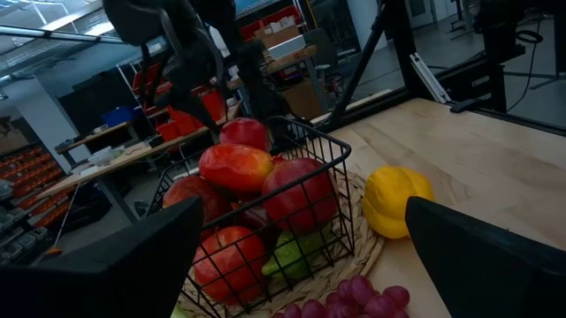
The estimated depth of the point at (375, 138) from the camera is 24.1 in.
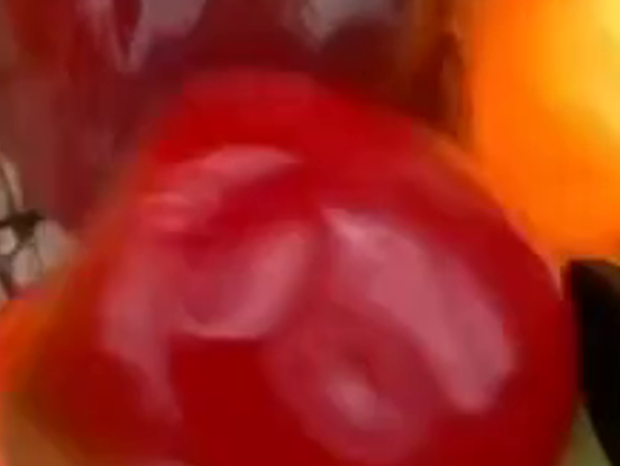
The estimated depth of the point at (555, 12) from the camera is 6.4 in.
